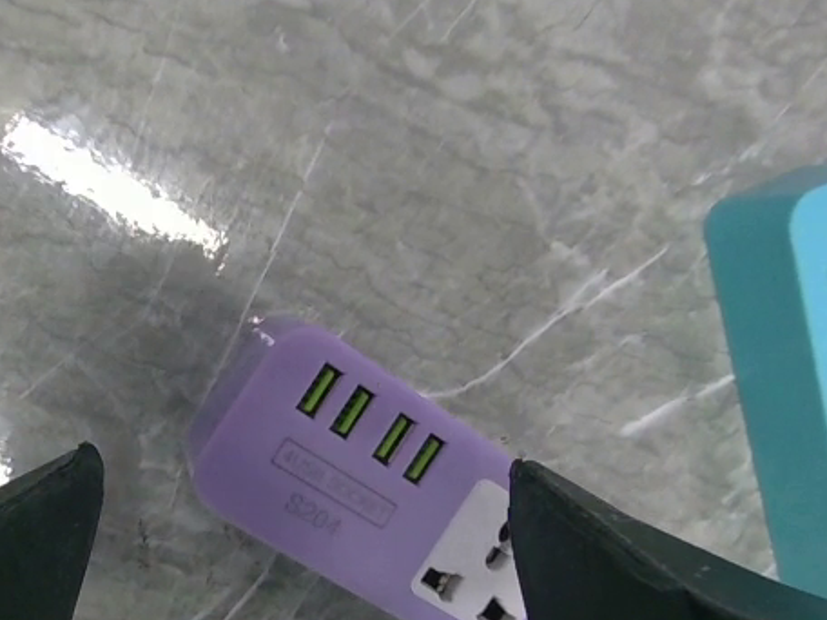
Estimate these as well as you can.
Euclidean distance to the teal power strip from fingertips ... 15.2 cm
